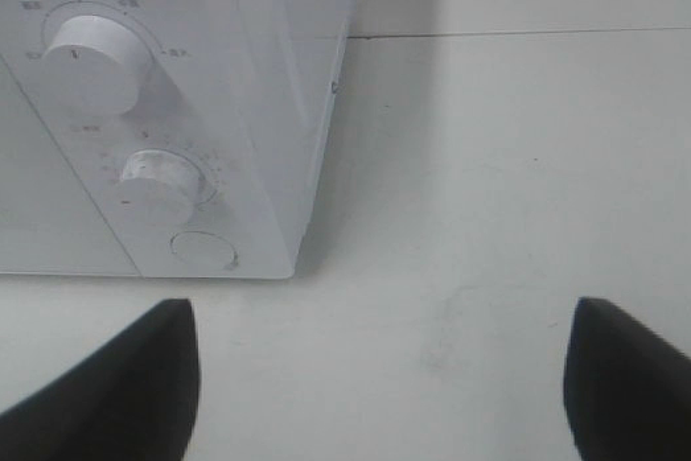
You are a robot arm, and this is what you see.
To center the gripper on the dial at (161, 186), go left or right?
Pretty sure it's left.
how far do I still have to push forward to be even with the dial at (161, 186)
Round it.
I'd say 18 centimeters.
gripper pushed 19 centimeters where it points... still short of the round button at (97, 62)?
no
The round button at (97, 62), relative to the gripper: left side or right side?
Left.
